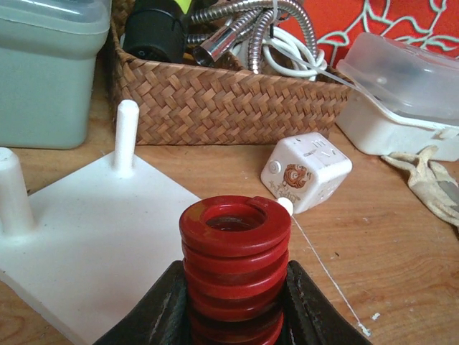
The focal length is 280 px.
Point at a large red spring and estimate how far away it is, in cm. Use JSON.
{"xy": [234, 236], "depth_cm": 6.7}
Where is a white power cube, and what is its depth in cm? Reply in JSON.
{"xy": [305, 169], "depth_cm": 24.3}
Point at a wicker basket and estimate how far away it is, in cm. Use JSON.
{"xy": [225, 104], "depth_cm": 26.5}
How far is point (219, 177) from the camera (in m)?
0.274
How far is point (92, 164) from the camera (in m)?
0.215
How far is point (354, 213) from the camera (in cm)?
30.5
